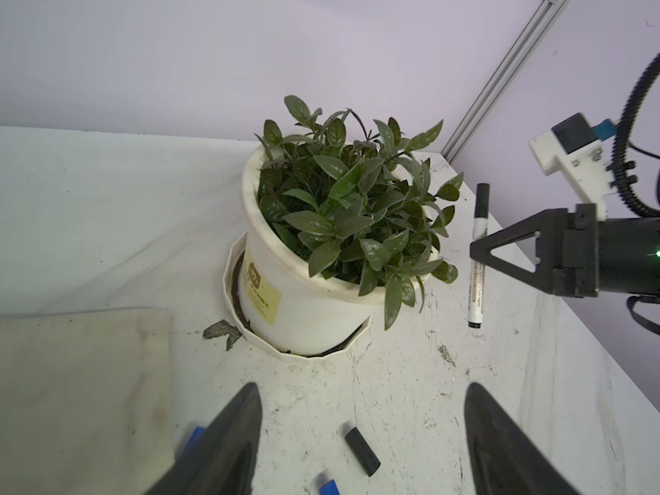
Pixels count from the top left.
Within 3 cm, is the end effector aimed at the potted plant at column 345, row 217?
yes
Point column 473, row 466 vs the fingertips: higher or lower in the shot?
Point column 473, row 466 is lower in the shot.
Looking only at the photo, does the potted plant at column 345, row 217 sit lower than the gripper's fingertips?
No.
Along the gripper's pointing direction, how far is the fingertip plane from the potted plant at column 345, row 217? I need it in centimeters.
The potted plant at column 345, row 217: 10.2 cm.
